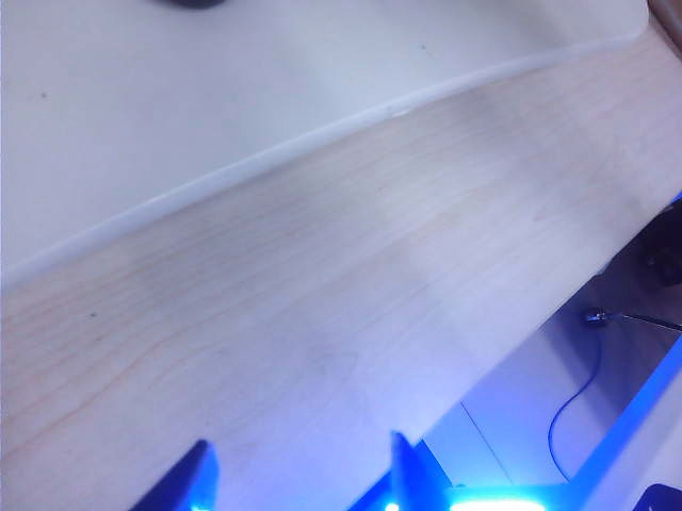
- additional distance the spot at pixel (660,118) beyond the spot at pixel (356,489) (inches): 8.6
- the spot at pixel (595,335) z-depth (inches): 55.4
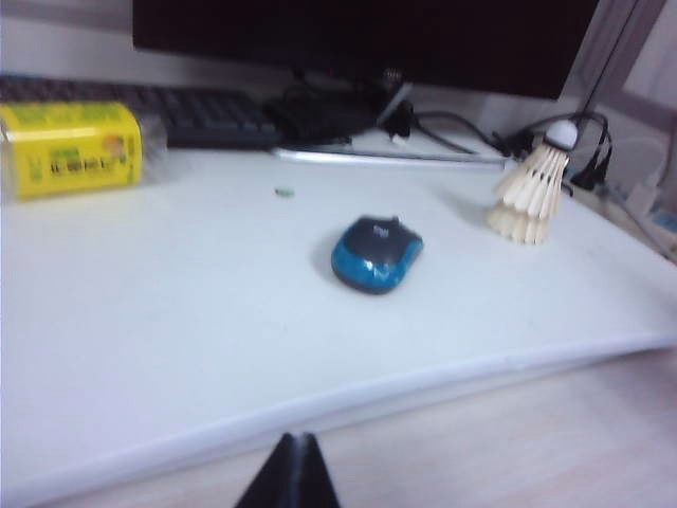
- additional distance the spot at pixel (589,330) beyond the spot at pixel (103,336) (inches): 4.2
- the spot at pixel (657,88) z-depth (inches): 29.8
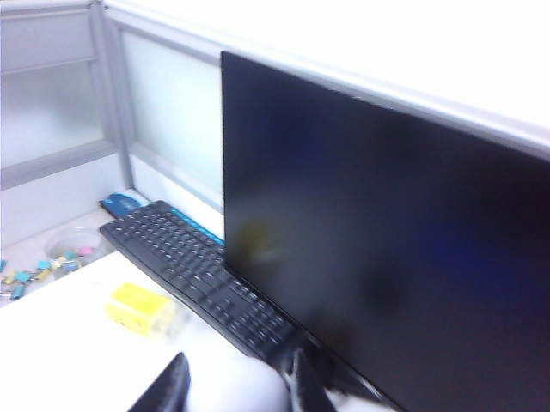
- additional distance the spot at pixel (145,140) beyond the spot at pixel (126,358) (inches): 11.1
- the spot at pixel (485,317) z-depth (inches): 12.5
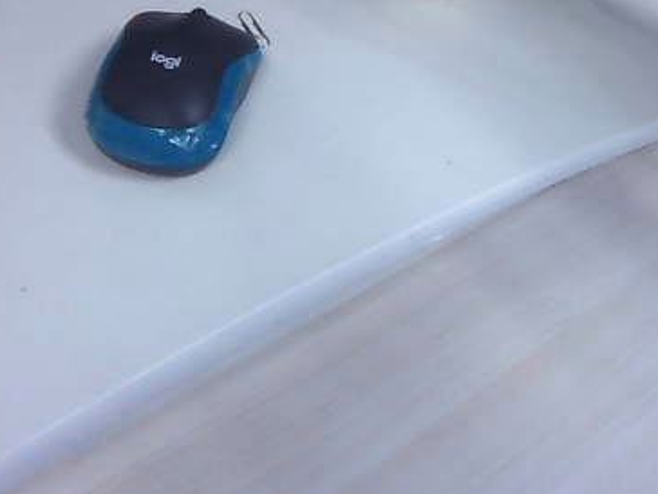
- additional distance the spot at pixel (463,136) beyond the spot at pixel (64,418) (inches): 4.3
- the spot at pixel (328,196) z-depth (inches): 13.8
